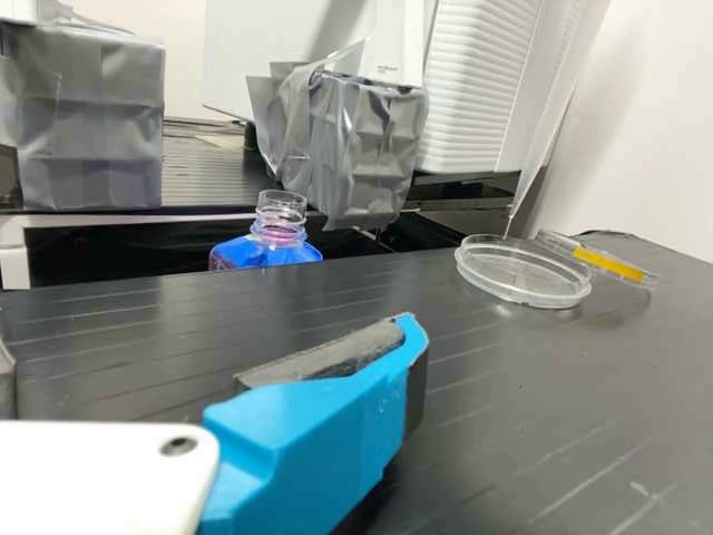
From the viewpoint of this photo, the bottle at pixel [267, 237] is 34.1 centimeters away.
From the viewpoint of this photo, point [187, 399] is 17.6 centimeters away.
From the viewpoint of this photo, point [499, 206] is 71.6 centimeters away.
From the viewpoint of this photo, point [579, 337] is 28.9 centimeters away.
